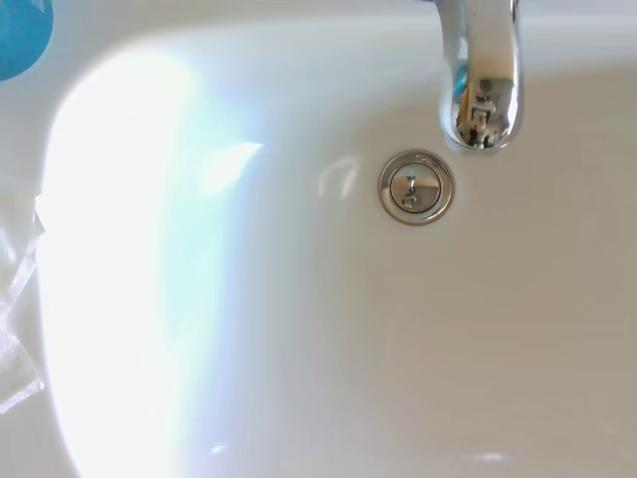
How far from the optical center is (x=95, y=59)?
0.32 meters

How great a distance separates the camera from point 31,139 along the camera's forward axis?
0.31 metres
